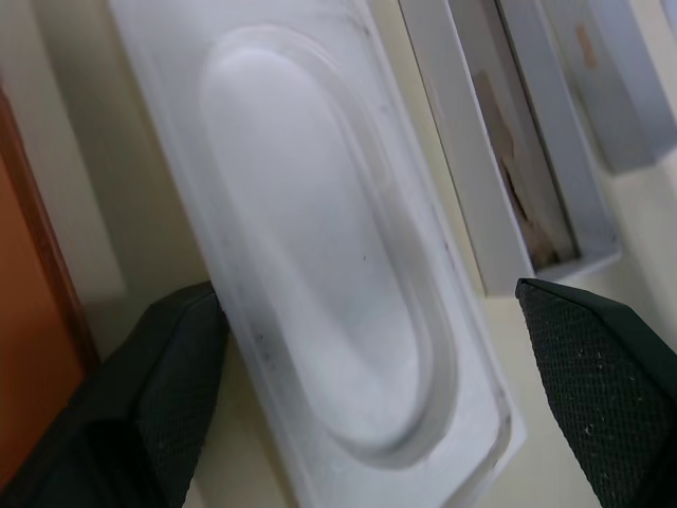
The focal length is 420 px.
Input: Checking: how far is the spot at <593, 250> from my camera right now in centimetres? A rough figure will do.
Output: 23 cm
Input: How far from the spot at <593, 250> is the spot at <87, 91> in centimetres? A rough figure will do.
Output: 24 cm
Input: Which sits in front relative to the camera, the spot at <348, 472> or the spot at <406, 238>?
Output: the spot at <348, 472>
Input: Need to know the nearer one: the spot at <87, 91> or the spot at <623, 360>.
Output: the spot at <623, 360>
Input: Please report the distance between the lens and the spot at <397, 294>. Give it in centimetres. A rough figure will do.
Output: 13 cm
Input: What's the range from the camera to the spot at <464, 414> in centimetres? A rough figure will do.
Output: 13 cm
